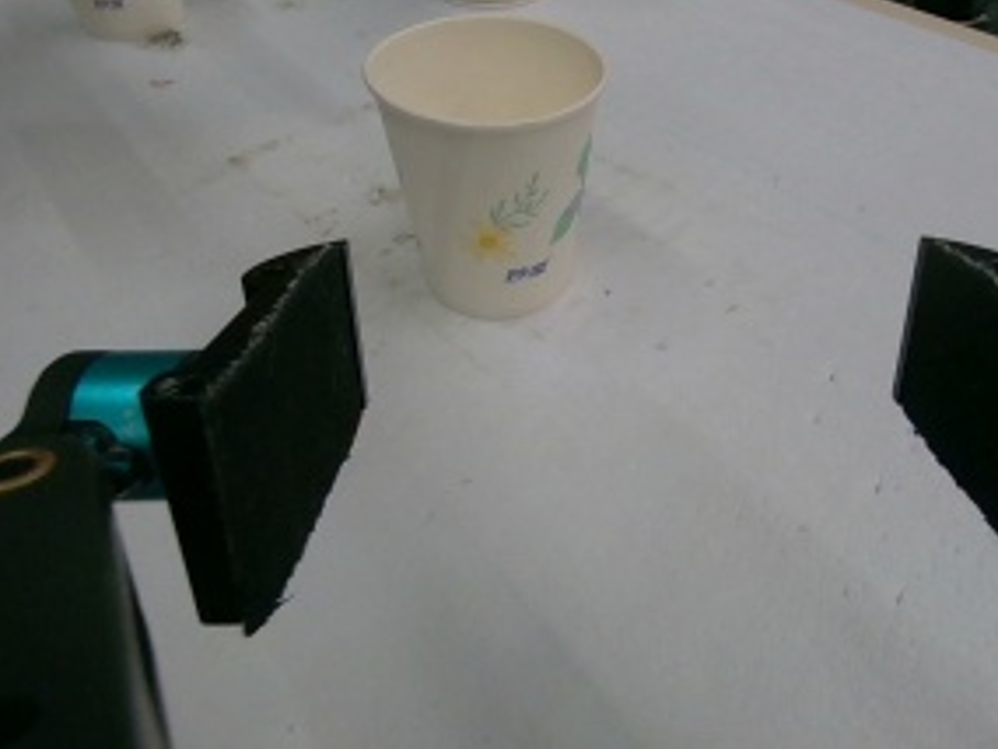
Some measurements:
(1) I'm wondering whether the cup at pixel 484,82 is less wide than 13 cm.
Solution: Yes.
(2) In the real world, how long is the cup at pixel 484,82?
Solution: 9.7 cm.
